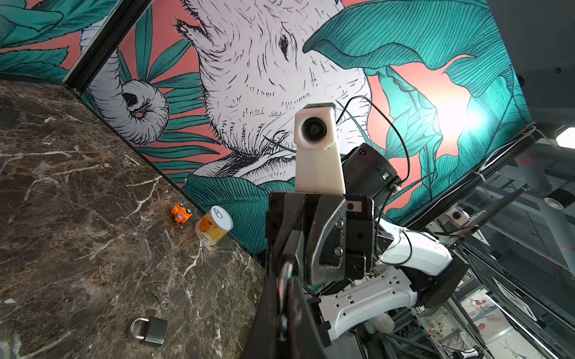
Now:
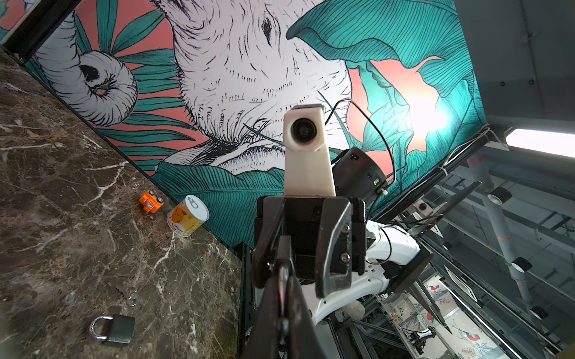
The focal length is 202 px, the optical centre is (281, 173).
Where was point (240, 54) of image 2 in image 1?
[259, 71]
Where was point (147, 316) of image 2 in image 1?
[178, 319]
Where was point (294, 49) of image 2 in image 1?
[311, 62]
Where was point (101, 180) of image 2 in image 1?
[140, 195]
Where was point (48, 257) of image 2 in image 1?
[99, 264]
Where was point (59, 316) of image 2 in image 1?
[106, 316]
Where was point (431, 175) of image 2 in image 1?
[466, 181]
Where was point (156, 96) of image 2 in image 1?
[185, 115]
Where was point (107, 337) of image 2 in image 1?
[144, 337]
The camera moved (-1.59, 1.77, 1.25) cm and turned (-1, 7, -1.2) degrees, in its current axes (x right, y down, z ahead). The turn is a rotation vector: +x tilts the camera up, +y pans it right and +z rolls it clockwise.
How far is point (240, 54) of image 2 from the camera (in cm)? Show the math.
In image 1: (259, 71)
Lens distortion: small, but non-square pixels can throw off triangulation
Depth by eye ≈ 54.4 cm
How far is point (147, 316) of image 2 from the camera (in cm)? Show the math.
In image 1: (178, 319)
Lens distortion: small, but non-square pixels can throw off triangulation
Depth by eye ≈ 31.5 cm
